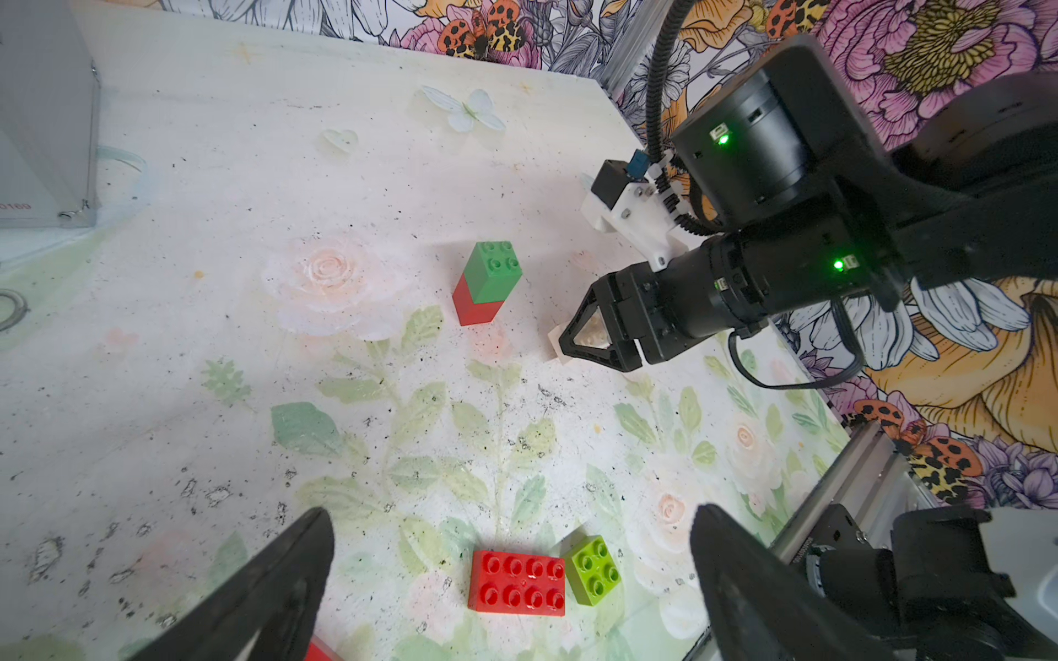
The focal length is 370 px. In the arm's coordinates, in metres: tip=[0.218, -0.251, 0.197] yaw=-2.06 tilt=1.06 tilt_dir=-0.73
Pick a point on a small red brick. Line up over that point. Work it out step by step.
Small red brick: at (516, 584)
Going straight down, the gripper lands at: (406, 549)
Gap right in the picture ≈ 0.072 m
Gap up in the picture ≈ -0.020 m
Picture right, in the arm's axes = (cos(yaw), sin(yaw)) = (cos(-2.06), sin(-2.06)) = (-0.470, -0.883)
Picture up, in the arm's axes = (-sin(yaw), cos(yaw)) = (0.883, -0.470)
Move = gap right · picture right + gap up · picture up = 0.072 · (-0.470, -0.883) + (-0.020) · (0.883, -0.470) = (-0.051, -0.054) m
Goal = tip + move = (0.218, -0.251) + (-0.051, -0.054) = (0.167, -0.305) m
Distance to move = √((-0.051)² + (-0.054)²) = 0.074 m
Already lined up (within 0.02 m)? 0.074 ≥ 0.02, so no
